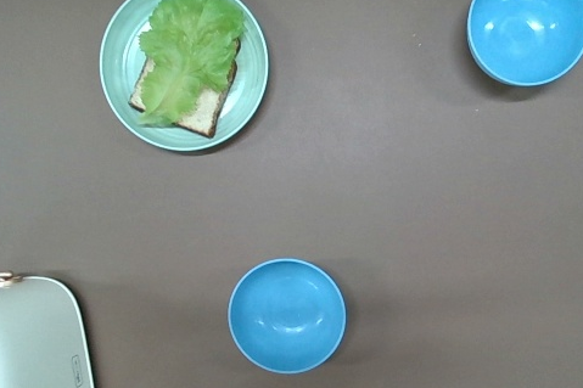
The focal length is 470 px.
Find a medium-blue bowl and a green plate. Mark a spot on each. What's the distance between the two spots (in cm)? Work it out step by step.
Medium-blue bowl: at (528, 12), depth ≈ 54.7 cm
Green plate: at (123, 57), depth ≈ 56.0 cm
Difference in the image plane ≈ 48.1 cm
Depth difference = 56.0 − 54.7 = 1.3 cm
Straight-line distance = √(difference in the image plane² + depth difference²) = √(48.1² + 1.3²) = 48.1 cm
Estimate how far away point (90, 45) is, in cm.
57.2
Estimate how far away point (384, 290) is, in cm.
58.7
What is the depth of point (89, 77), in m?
0.575
